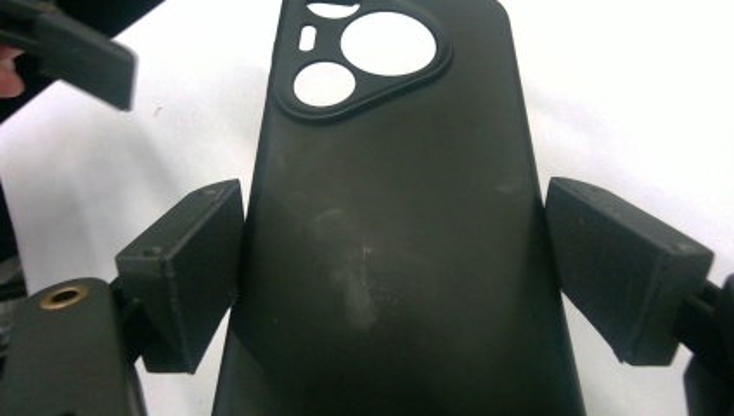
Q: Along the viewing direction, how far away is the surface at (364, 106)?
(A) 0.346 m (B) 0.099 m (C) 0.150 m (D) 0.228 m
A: (B) 0.099 m
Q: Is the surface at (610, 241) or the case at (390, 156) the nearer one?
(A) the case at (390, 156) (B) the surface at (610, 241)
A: (B) the surface at (610, 241)
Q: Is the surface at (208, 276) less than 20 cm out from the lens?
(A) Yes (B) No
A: (A) Yes
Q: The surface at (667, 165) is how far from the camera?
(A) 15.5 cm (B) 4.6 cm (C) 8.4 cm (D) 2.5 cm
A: (A) 15.5 cm
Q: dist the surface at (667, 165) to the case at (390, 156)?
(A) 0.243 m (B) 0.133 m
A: (B) 0.133 m
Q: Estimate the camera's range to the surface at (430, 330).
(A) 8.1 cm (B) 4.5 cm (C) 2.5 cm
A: (A) 8.1 cm
